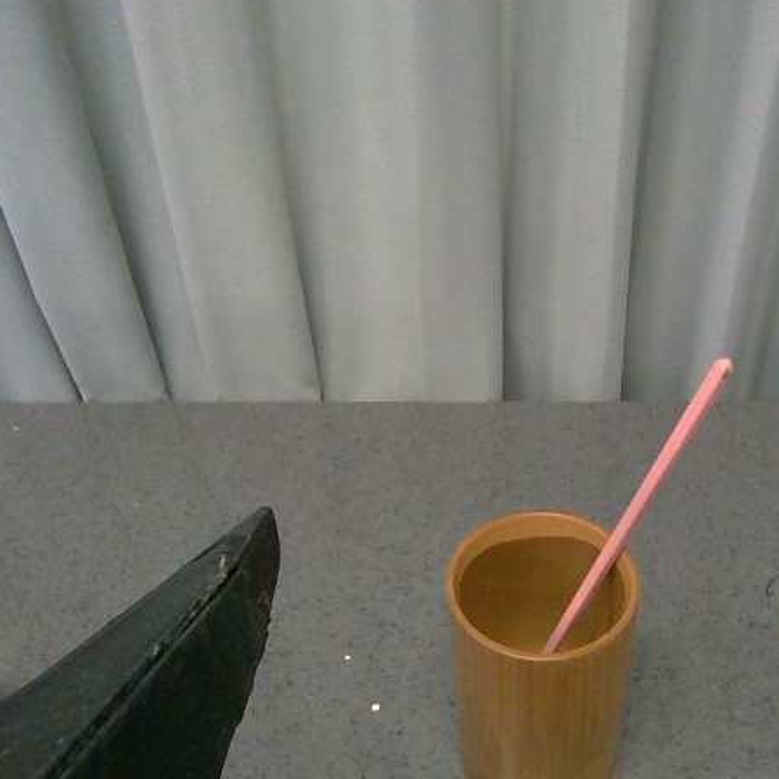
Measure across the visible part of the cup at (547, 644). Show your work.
Actual size ≈ 7.1 cm
Edge pixels: (454, 644), (630, 644)
Size in pixels = 630 - 454 = 176 px
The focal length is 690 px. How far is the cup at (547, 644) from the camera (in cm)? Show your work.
Depth = focal length · actual size / size in pixels = 690 · 7.1 / 176 = 27.8 cm
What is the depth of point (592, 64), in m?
0.504
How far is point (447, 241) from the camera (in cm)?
55.4
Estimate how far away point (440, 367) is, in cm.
61.6
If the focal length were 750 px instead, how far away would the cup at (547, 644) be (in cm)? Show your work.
Depth = focal length · actual size / size in pixels = 750 · 7.1 / 176 = 30.3 cm
